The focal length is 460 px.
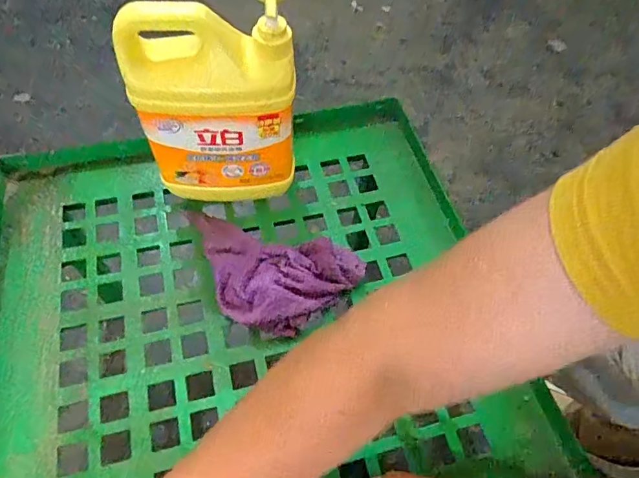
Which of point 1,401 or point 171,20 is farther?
point 1,401

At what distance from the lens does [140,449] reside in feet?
1.311

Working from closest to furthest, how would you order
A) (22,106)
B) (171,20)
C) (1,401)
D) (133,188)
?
1. (171,20)
2. (1,401)
3. (133,188)
4. (22,106)

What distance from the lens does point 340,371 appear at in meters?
0.281

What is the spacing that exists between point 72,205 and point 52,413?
0.769 ft

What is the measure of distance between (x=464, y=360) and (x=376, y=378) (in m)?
0.053

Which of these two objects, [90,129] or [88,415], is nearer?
[88,415]

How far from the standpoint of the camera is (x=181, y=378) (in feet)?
1.428

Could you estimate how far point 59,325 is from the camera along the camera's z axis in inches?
17.82

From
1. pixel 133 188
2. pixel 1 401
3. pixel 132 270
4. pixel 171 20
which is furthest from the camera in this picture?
pixel 133 188

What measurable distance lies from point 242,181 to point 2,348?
0.276 m

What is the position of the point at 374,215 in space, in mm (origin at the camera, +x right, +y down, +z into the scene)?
(65, -28, 549)

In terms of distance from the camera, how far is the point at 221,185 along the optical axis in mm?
500

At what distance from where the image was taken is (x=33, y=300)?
0.458 m

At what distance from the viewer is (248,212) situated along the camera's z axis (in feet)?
1.767

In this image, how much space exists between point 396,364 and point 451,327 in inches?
1.58

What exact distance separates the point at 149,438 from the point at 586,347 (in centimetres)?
35.4

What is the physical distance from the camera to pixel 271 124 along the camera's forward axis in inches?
17.05

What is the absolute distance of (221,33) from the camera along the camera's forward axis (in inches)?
14.83

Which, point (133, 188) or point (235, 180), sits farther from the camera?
point (133, 188)

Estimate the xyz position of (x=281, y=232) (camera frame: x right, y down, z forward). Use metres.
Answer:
(-0.044, -0.007, 0.531)

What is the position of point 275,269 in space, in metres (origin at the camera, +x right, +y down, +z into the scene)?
(-0.044, 0.030, 0.459)

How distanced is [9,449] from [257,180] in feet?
1.085
